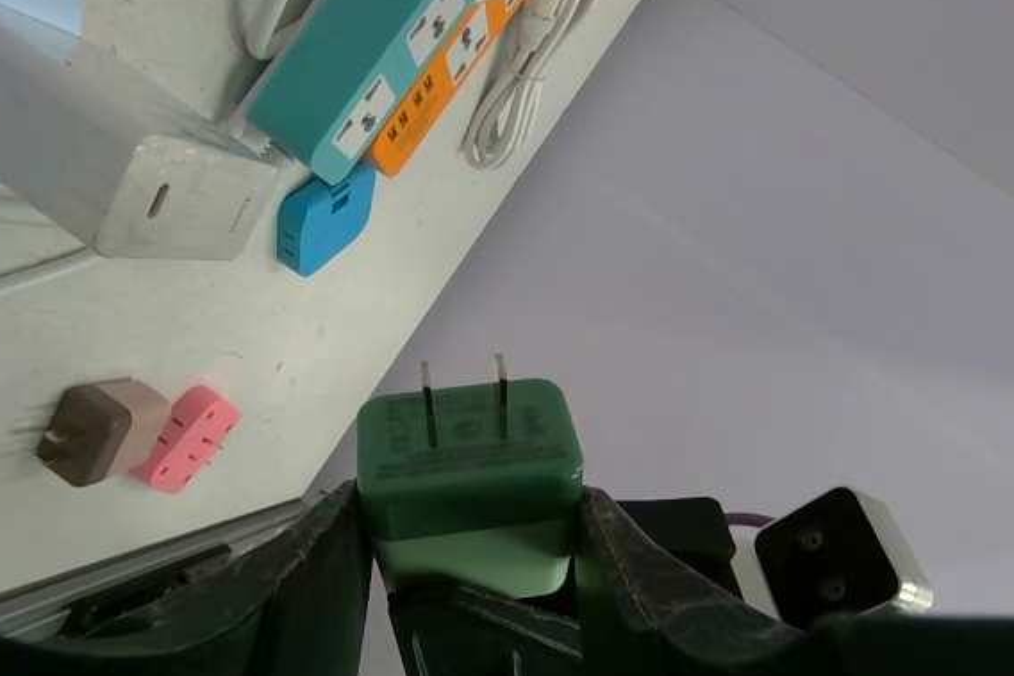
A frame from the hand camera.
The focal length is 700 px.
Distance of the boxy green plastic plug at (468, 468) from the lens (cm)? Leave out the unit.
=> 12.6
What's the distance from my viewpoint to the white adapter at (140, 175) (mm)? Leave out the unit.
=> 139
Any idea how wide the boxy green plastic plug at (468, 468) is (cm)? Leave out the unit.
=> 4.0
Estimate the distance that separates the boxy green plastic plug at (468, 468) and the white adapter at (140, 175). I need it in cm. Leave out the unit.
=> 8.9
